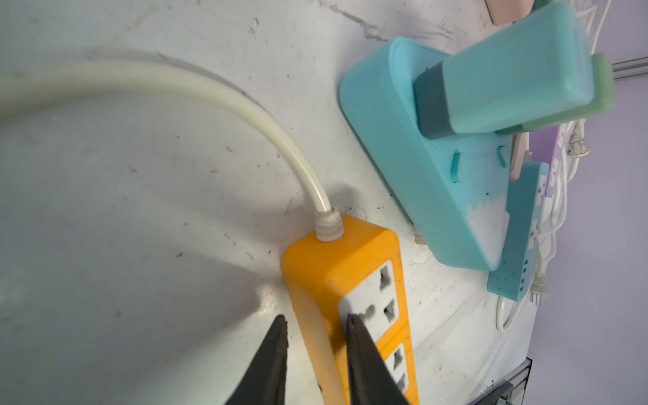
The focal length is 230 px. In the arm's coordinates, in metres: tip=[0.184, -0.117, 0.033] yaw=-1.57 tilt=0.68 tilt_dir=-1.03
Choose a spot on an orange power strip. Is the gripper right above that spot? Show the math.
Orange power strip: pixel (350, 255)
Going straight down, the gripper lands at: (318, 331)
Gap right in the picture ≈ 0.013 m
Gap up in the picture ≈ 0.029 m
Picture right, in the arm's axes = (cos(yaw), sin(yaw)) = (cos(-1.57), sin(-1.57)) = (0.001, -1.000)
Picture up, in the arm's axes = (-sin(yaw), cos(yaw)) = (1.000, 0.001)
Move = gap right × picture right + gap up × picture up = 0.013 × (0.001, -1.000) + 0.029 × (1.000, 0.001) = (0.029, -0.013) m
Target = tip + move = (0.184, -0.117) + (0.029, -0.013) = (0.213, -0.130) m
Length of the move = √(0.029² + (-0.013)²) = 0.032 m
Lined up (within 0.02 m)? 0.032 ≥ 0.02, so no
